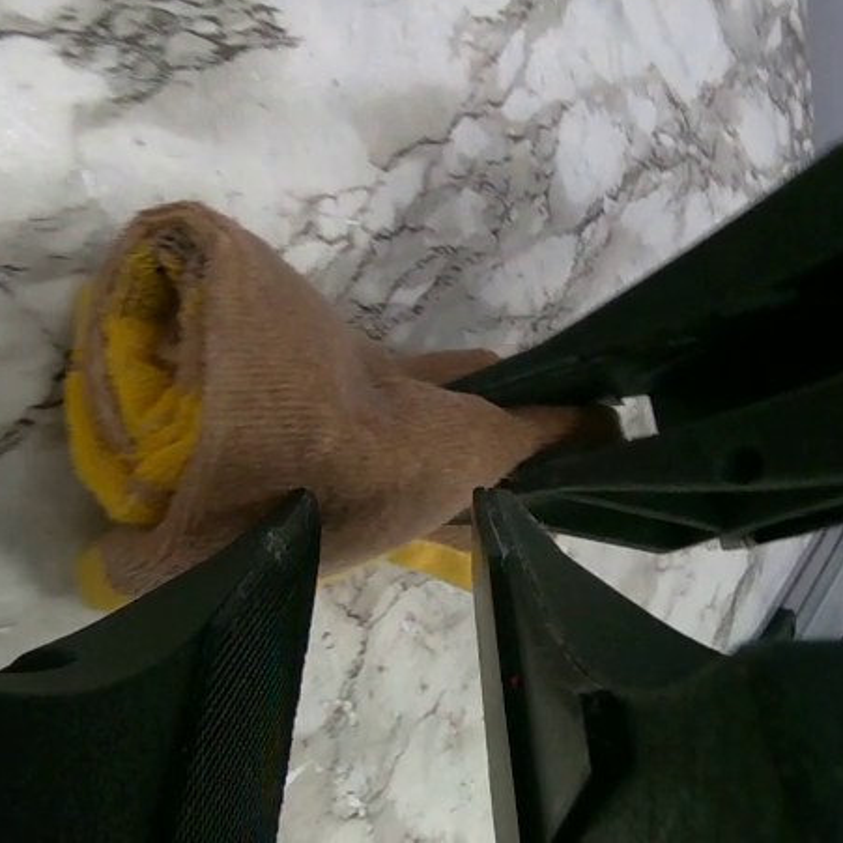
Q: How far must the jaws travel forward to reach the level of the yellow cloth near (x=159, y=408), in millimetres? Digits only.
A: 15
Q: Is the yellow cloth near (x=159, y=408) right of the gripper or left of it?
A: left
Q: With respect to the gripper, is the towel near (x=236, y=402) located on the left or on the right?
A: left
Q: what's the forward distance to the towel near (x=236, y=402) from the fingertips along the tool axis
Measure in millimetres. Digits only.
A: 7
